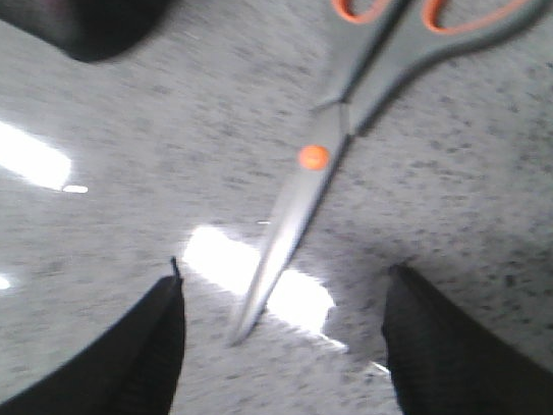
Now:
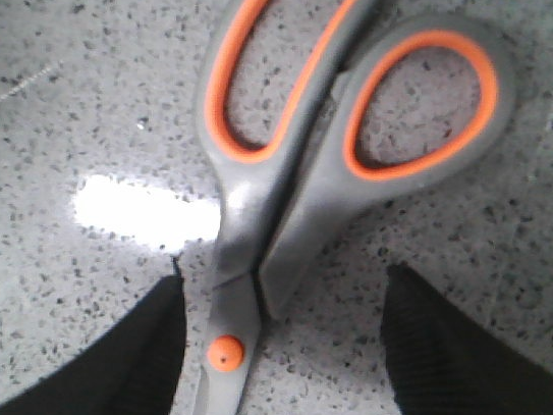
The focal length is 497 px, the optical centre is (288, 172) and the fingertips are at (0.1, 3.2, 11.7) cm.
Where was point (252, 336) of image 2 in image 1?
[333, 149]
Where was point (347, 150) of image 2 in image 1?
[426, 14]
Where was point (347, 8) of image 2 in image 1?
out of view
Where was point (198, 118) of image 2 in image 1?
[326, 0]
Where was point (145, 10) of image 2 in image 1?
out of view
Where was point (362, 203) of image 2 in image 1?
[431, 49]
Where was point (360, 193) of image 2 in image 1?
[431, 42]
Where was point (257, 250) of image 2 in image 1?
[348, 83]
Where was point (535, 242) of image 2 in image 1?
out of view
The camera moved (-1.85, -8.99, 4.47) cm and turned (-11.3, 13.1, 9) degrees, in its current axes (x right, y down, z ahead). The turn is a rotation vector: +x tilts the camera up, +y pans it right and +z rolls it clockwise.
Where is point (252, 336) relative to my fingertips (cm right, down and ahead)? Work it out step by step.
Same point in image 1: (333, 149)
Lens distortion: small
Corrected for the turn = (333, 149) rotated by (11.3, -13.1, -9) degrees = (206, 50)
Shift in y = 50 - 336 = -286 px
Pixels from centre = 50 - 172 = -122 px
Depth = (focal length * move down - pixels from centre * move ahead) / shift = (497 * (-8.99) - (-122) * 4.47) / (-286) = (-4468.03 - (-545.34)) / (-286) = -3922.69 / (-286) = 13.7 cm
Right of the camera = (x - centre x) * depth / focal length = (252 - 288) * 13.7 / 497 = -1.0 cm
Down from the camera = (y - centre y) * depth / focal length = (336 - 172) * 13.7 / 497 = 4.5 cm
Offset = (right, down, depth) - fingertips = (-1.0, 4.5, 13.7) - (0.1, 3.2, 11.7) = (-1.1, 1.3, 2.0) cm
Between the fingers? no
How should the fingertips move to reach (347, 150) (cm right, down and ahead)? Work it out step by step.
Same point in image 1: (426, 14)
Lens distortion: small
Corrected for the turn = (426, 14) rotated by (11.3, -13.1, -9) degrees = (280, -108)
Shift in y = -108 - 150 = -258 px
Pixels from centre = -108 - 172 = -280 px
Depth = (focal length * move down - pixels from centre * move ahead) / shift = (497 * (-8.99) - (-280) * 4.47) / (-258) = (-4468.03 - (-1251.6)) / (-258) = -3216.43 / (-258) = 12.5 cm
Right of the camera = (x - centre x) * depth / focal length = (347 - 288) * 12.5 / 497 = 1.5 cm
Down from the camera = (y - centre y) * depth / focal length = (150 - 172) * 12.5 / 497 = -0.6 cm
Offset = (right, down, depth) - fingertips = (1.5, -0.6, 12.5) - (0.1, 3.2, 11.7) = (1.4, -3.8, 0.8) cm
Between the fingers? no
